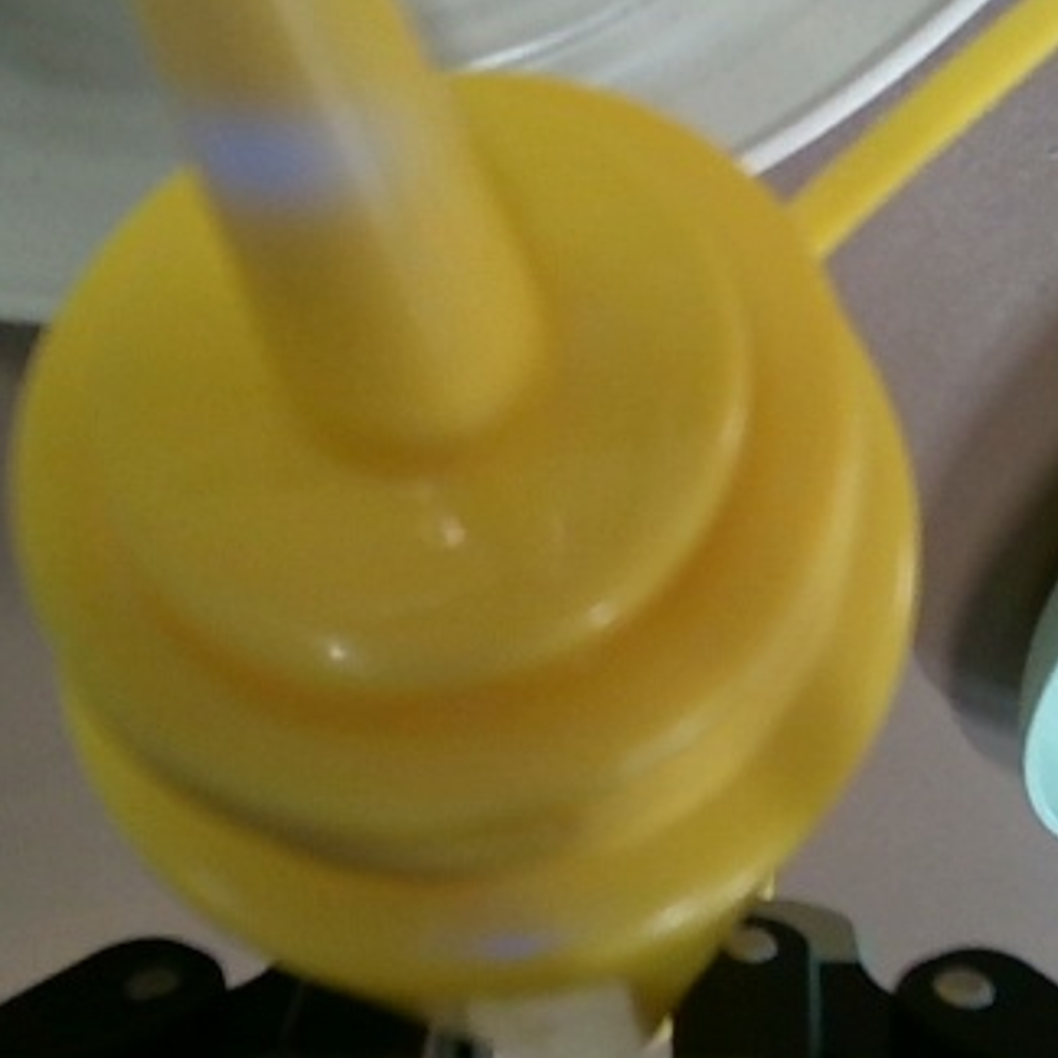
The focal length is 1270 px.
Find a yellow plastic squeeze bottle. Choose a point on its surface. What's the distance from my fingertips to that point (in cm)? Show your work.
Where the fingertips would meet: pixel (604, 851), depth ≈ 16.4 cm
Yellow plastic squeeze bottle: pixel (465, 481), depth ≈ 8.6 cm
Ahead = object depth - fingertip depth = 8.6 - 16.4 = -7.8 cm
Right of the fingertips ≈ -0.4 cm
Down from the fingertips ≈ -5.4 cm
Distance = √(ahead² + right² + down²) = √((-7.8)² + (-0.4)² + (-5.4)²) = 9.5 cm
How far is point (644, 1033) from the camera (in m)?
0.110
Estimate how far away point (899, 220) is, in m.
0.188
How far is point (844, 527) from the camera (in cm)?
9.6
